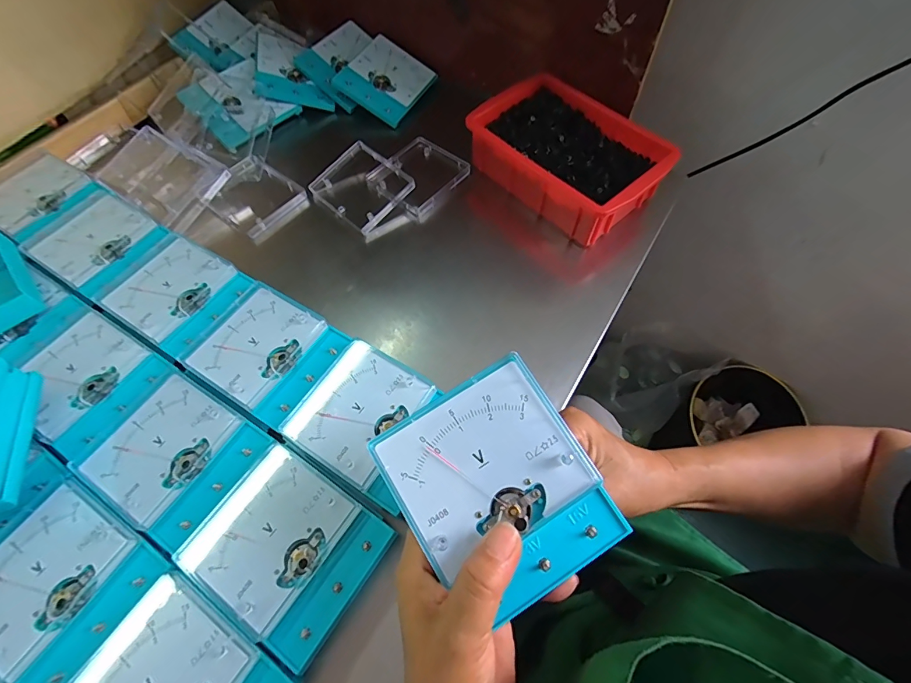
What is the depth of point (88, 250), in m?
0.413
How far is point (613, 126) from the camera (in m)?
0.442
